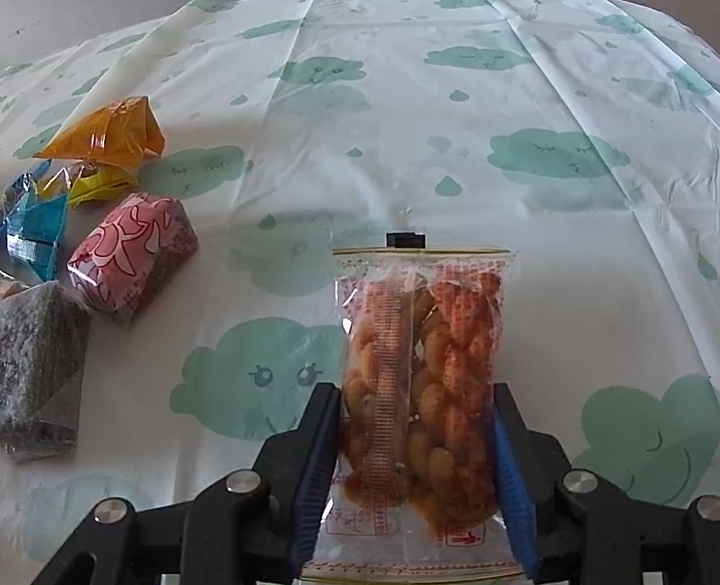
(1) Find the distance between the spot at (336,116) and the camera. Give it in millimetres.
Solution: 234 millimetres.
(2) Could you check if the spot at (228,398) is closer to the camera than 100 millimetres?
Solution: Nope.
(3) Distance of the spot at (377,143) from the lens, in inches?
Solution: 8.4 inches.
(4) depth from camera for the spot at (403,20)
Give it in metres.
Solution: 0.332 metres.
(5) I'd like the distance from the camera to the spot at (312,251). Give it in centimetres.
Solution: 17.2 centimetres.
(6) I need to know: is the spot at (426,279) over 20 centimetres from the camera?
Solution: Nope.
